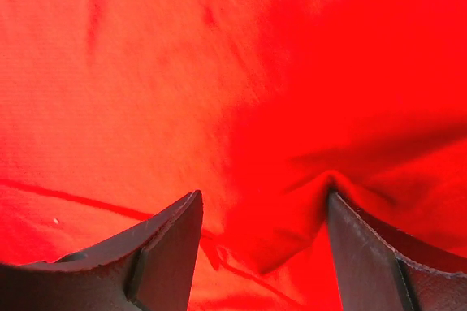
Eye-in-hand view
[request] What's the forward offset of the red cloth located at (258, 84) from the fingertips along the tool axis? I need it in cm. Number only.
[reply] 4.6
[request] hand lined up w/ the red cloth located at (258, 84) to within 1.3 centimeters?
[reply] No.
